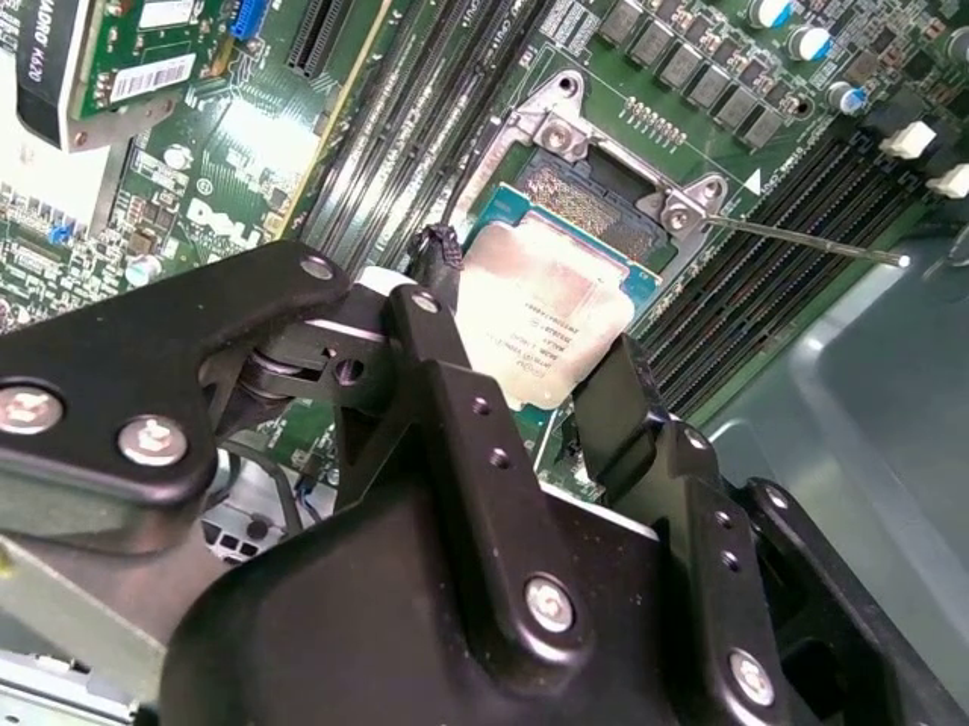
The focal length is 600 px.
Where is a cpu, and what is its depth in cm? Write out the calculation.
Pixel: (545, 310)
Endpoints: (464, 267), (605, 353)
Apparent span = sqrt((605 - 464)**2 + (353 - 267)**2) = 165 px
Physical span ~ 4.3 cm
Depth = focal length * physical span / apparent span = 600 * 4.3 / 165 = 15.6 cm
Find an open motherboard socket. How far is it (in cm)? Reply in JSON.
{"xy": [594, 195], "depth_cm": 19.0}
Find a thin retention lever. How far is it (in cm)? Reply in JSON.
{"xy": [847, 250], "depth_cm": 14.0}
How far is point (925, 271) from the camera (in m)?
0.18
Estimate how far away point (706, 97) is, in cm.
16.8
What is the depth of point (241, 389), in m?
0.10
